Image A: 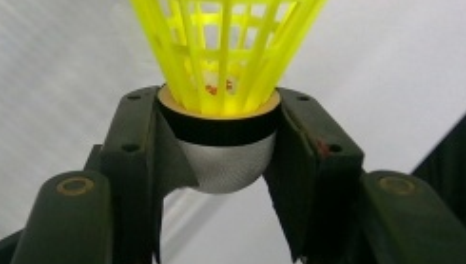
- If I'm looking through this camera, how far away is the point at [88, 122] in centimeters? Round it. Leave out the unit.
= 21
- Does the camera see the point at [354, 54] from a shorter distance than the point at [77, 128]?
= No.
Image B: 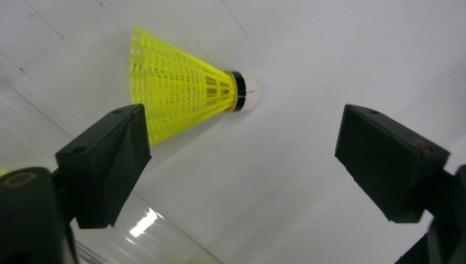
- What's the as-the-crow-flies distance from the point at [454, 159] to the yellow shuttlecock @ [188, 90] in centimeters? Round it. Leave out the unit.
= 28
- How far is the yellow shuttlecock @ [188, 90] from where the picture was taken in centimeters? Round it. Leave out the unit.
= 13
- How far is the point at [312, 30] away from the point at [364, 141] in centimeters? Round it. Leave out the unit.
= 12
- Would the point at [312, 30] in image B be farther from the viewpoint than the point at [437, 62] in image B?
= No.
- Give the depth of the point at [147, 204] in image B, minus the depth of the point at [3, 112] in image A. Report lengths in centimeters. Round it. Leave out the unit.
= -3
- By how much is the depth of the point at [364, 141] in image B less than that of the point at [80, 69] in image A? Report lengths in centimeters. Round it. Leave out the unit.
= 12
